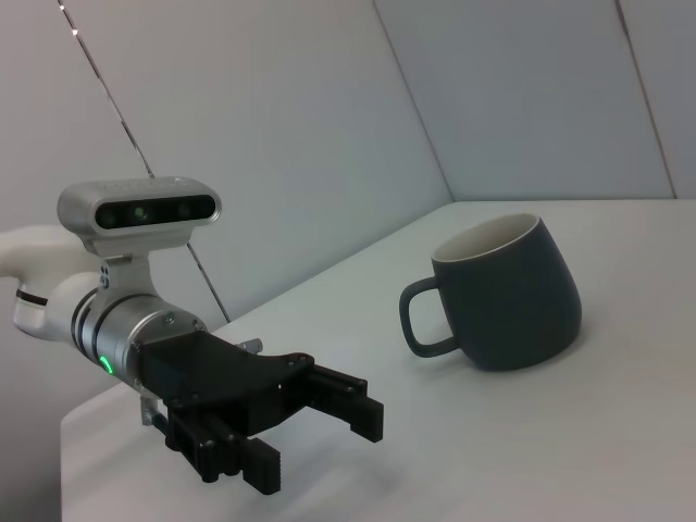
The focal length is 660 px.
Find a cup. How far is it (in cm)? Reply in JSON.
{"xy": [504, 282], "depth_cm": 44.2}
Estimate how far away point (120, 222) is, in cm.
38.0
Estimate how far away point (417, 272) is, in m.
0.757
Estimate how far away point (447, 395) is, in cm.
46.7
